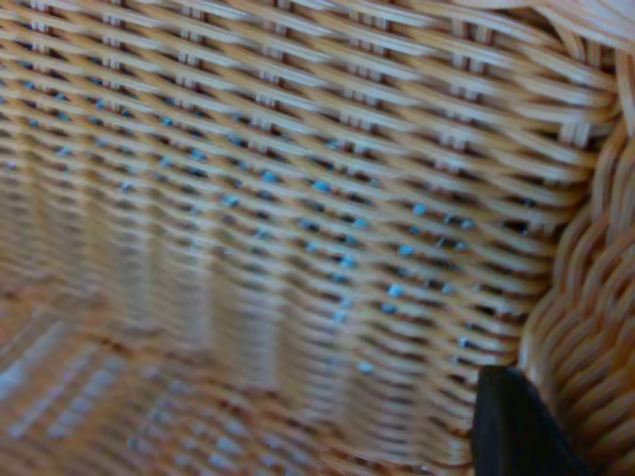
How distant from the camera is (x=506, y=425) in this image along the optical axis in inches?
3.89

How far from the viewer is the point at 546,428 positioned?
3.85 inches

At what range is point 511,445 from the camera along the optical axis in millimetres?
93

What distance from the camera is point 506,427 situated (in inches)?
3.87

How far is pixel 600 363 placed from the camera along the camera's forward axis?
126 millimetres

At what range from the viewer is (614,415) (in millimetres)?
111

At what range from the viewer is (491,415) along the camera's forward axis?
10.8 cm

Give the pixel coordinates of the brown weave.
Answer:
(297, 197)
